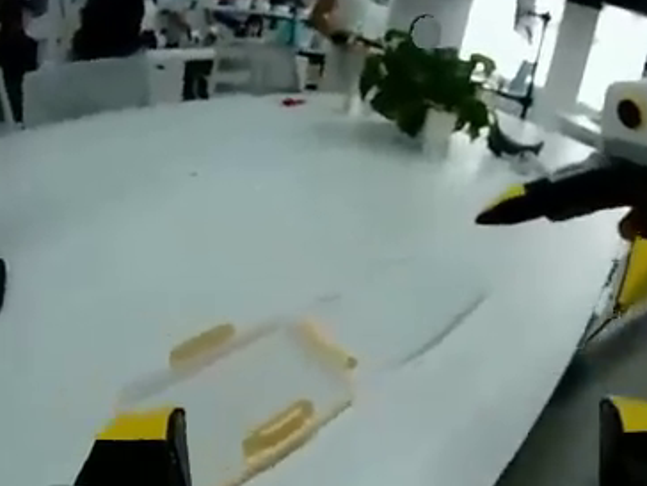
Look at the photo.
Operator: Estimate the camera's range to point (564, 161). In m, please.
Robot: 1.105 m
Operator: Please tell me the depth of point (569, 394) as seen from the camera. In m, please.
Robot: 0.293 m
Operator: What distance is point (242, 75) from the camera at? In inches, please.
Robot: 102.8 in
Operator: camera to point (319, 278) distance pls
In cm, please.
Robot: 41.4 cm
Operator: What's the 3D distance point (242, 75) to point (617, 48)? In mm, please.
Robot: 4916 mm
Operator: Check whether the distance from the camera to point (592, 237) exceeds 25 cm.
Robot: yes
